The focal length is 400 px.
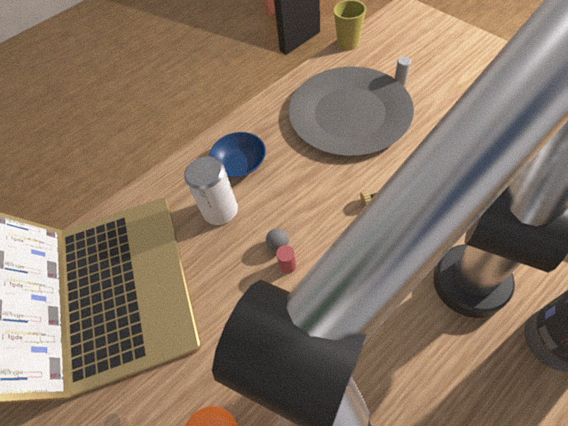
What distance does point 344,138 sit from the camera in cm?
80.4

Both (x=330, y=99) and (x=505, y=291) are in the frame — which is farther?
(x=330, y=99)

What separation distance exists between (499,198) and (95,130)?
6.482ft

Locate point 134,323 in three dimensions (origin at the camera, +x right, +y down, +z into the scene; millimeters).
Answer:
(-237, 175, 634)

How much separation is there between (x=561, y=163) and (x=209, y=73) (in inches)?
78.66

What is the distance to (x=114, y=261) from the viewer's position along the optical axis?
0.69 metres

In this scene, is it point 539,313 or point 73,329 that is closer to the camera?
point 539,313

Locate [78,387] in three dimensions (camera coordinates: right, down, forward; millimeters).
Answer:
(-303, 257, 591)

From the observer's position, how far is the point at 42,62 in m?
2.32

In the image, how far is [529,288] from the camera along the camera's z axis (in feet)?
2.03

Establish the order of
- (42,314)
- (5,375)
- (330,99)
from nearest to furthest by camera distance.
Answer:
(5,375), (42,314), (330,99)

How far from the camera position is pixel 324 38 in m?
2.20

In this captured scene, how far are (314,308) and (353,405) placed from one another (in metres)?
0.09

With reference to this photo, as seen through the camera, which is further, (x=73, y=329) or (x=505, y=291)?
(x=73, y=329)

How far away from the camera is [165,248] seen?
70.1 cm

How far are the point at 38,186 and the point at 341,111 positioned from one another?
159.0 cm

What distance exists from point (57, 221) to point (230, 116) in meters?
1.23

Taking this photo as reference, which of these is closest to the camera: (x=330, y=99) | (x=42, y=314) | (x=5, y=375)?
(x=5, y=375)

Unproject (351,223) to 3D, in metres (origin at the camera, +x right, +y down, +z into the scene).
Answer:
(0.049, 0.007, 0.291)

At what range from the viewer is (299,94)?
0.86 meters

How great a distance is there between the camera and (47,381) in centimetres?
57.1

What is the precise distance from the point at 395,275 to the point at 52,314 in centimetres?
58.7

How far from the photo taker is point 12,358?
0.55 metres
